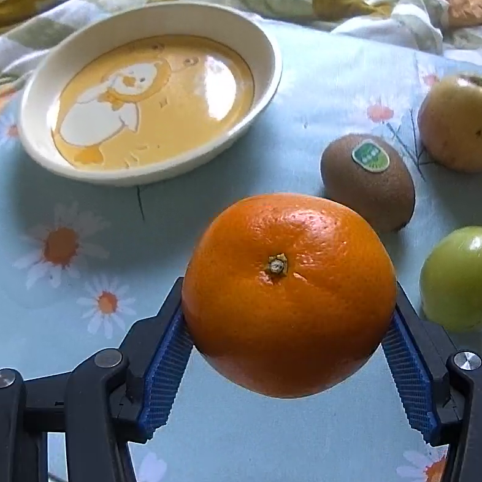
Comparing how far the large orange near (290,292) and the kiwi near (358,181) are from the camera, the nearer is the large orange.
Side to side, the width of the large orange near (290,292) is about 5 centimetres.
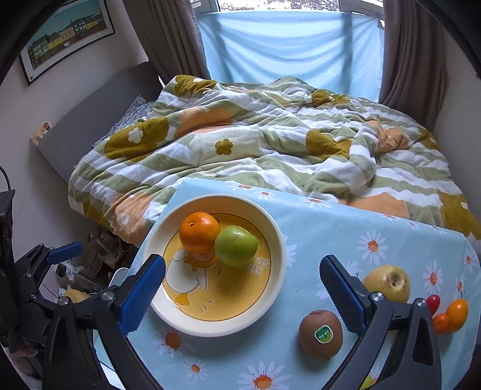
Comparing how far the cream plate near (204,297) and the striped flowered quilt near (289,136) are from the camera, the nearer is the cream plate.
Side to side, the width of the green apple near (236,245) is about 5 centimetres.
